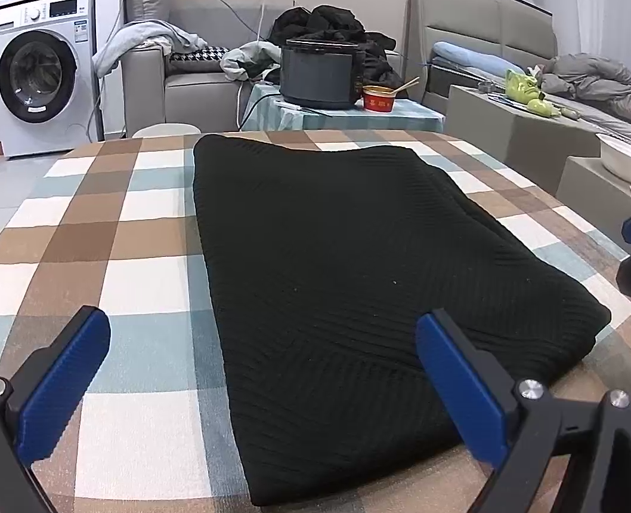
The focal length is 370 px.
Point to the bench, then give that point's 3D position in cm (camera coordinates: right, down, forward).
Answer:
(129, 258), at (-17.2, 0.6, 31.5)

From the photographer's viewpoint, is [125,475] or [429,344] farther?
[125,475]

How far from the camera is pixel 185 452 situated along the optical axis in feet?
0.596

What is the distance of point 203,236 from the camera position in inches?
12.70

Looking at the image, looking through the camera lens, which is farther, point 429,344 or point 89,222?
point 89,222

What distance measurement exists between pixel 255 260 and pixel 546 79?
131.58 inches

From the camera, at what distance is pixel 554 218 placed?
0.489 m

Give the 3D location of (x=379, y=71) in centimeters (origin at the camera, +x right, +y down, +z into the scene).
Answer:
(33.0, -86.8, 160.0)

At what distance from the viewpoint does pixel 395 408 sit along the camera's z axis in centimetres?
20.4

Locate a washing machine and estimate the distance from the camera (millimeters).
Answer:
(43,76), 1462 millimeters

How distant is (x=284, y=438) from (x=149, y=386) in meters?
0.096

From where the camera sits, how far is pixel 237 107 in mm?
1708

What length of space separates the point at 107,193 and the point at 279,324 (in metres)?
0.315

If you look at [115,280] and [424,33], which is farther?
[424,33]

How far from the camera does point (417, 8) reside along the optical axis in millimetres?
2715

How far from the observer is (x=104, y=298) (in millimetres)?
269

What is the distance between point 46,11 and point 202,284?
2084mm

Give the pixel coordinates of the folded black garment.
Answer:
(350, 282)

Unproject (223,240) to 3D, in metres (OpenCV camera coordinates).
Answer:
(-0.081, -0.013, 0.321)

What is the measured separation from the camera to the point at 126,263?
12.19 inches

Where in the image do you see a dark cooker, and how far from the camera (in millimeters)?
[320, 76], 1151 millimeters
